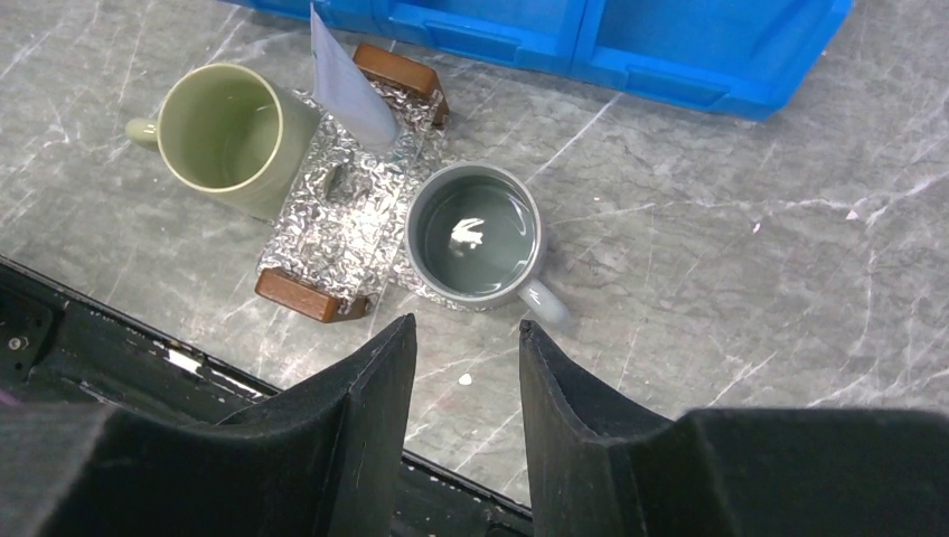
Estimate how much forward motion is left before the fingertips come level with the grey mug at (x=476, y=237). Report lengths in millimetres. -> 190
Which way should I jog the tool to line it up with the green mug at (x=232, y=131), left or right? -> left
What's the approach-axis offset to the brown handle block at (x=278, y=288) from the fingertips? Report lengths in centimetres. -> 11.9
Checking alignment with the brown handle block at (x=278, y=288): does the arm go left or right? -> left
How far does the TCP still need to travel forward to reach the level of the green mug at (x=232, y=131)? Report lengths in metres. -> 0.256
